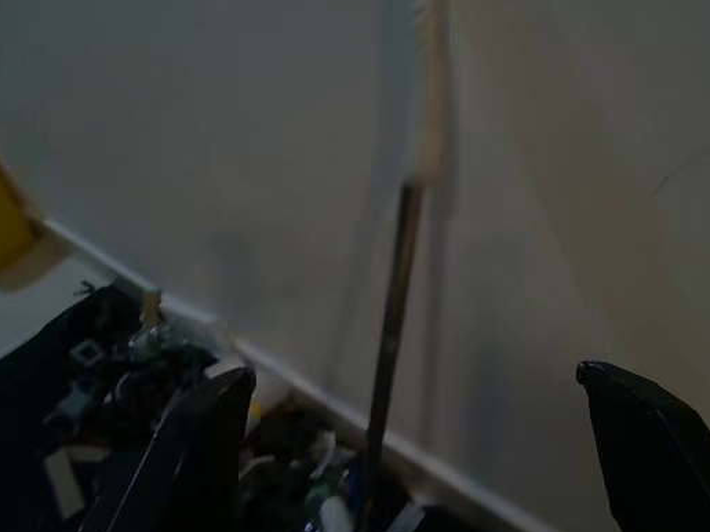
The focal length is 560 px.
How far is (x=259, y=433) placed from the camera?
80.2 cm

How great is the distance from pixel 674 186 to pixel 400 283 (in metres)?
0.193

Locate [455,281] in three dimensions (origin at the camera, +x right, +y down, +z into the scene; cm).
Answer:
(7.9, 1.2, 43.2)

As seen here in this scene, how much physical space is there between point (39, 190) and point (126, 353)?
14.73 inches

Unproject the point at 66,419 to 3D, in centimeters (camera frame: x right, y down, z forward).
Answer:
(-44.7, 23.9, 86.9)

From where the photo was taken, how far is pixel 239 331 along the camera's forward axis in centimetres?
84.5

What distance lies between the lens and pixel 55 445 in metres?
0.859

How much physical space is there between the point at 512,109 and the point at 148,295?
31.64 inches

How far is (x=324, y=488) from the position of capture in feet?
2.395

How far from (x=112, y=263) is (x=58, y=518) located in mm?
441

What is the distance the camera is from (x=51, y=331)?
1025mm

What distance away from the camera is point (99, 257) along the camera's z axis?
1.055 metres

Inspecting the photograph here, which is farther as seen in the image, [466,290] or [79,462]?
[79,462]

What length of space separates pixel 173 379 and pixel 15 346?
0.368 m

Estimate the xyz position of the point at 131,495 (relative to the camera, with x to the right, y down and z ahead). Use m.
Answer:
(-0.028, 0.029, 0.070)

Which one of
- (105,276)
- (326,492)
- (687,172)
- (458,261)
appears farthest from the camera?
(105,276)

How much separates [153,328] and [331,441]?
36.8cm

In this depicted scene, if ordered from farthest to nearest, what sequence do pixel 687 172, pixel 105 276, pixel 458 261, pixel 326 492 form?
pixel 105 276
pixel 326 492
pixel 458 261
pixel 687 172

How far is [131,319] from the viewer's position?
3.298 ft

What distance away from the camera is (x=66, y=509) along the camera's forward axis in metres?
0.787

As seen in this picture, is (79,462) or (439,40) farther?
(79,462)

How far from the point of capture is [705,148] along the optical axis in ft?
0.843

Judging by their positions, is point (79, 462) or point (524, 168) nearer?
point (524, 168)
